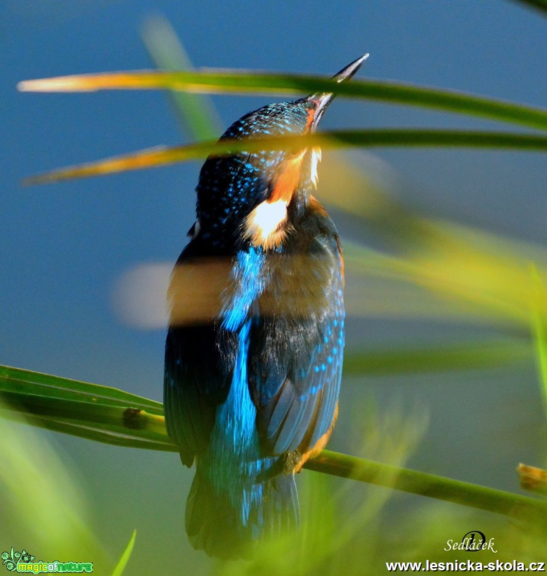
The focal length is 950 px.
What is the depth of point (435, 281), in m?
0.212
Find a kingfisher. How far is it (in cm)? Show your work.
Location: (257, 331)
Endpoints: (233, 556), (277, 103)
Apparent span = sqrt((277 - 233)^2 + (556 - 103)^2) = 455 px
Real span: about 13.9 cm
Depth = focal length * real span / apparent span = 950 * 13.9 / 455 = 29.0 cm
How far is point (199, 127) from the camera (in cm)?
23.3
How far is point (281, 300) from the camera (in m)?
0.292
